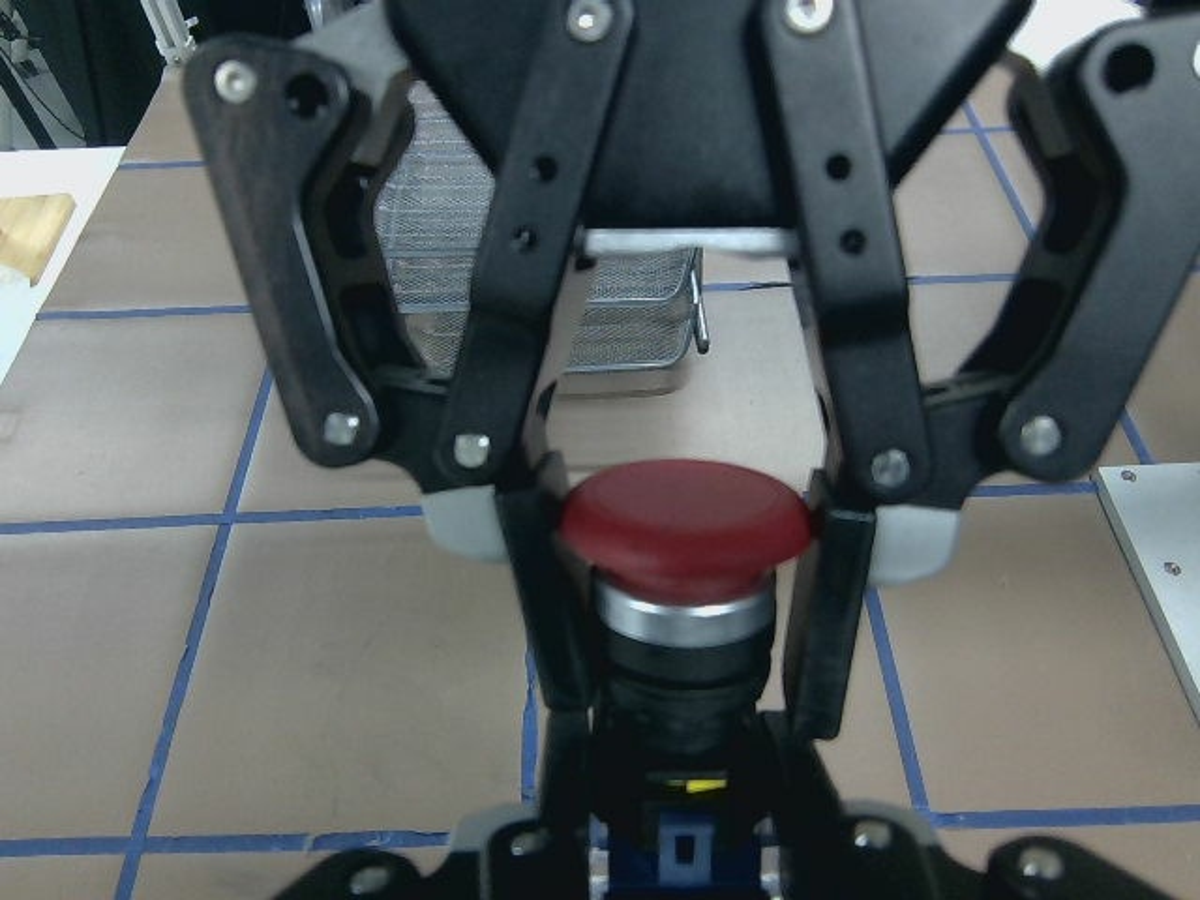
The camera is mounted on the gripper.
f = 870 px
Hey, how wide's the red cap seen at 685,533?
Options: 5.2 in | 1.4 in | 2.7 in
1.4 in

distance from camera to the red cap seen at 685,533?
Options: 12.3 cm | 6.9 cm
12.3 cm

